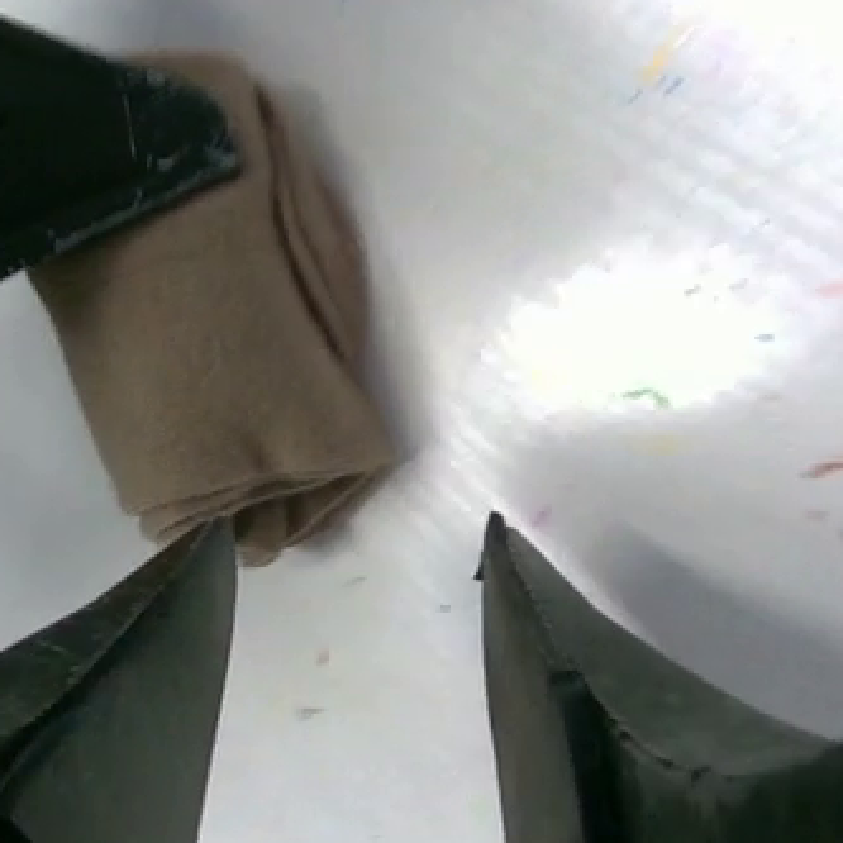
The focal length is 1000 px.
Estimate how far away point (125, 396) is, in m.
0.178
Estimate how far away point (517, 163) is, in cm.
17.0
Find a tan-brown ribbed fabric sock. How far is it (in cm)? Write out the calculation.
Location: (208, 322)
Edges: (66, 360), (357, 249)
Span in pixels = √((357 − 66)² + (360 − 249)²) = 311 px
True span ≈ 5.8 cm
Distance from the camera = focal length × true span / span in pixels = 1000 × 5.8 / 311 = 18.6 cm
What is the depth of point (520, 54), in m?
0.166
